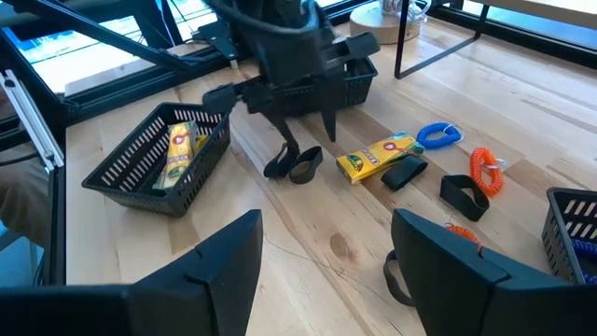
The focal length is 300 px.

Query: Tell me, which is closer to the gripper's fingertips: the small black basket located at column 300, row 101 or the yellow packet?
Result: yellow packet
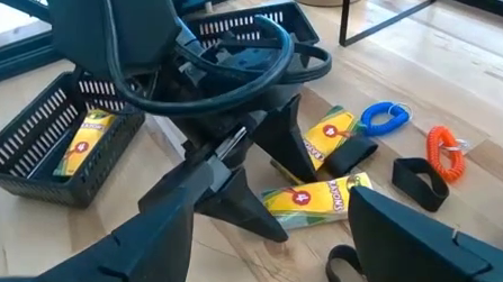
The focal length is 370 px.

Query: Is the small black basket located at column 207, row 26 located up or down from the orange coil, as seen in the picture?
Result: up
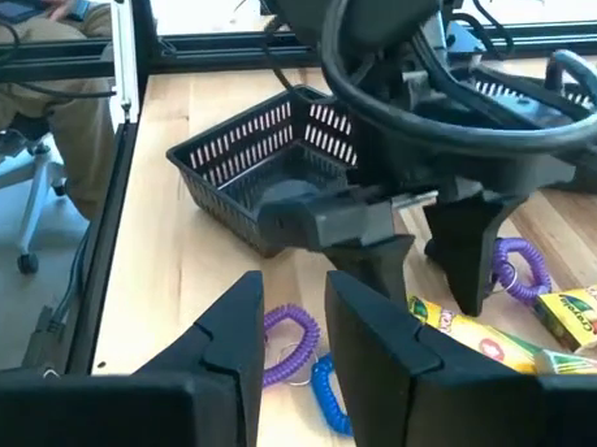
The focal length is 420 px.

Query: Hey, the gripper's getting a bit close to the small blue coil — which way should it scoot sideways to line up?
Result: right
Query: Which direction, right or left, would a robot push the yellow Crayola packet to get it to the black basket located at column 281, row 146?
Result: left
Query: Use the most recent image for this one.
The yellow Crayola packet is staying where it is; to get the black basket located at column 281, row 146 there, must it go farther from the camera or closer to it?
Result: closer
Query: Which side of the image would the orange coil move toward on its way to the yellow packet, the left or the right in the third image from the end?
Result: left
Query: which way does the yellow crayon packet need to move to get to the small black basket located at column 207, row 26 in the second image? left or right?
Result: left
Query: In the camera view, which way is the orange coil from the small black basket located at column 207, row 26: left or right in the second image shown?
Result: right
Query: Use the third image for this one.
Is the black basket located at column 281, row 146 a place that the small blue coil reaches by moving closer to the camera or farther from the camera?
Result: farther
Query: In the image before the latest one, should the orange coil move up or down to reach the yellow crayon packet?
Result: down
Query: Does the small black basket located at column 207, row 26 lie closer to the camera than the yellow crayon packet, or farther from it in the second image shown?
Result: farther
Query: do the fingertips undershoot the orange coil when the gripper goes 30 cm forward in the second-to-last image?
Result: No
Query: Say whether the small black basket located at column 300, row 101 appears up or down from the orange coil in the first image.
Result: up
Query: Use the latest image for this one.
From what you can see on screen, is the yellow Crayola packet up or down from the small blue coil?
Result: up
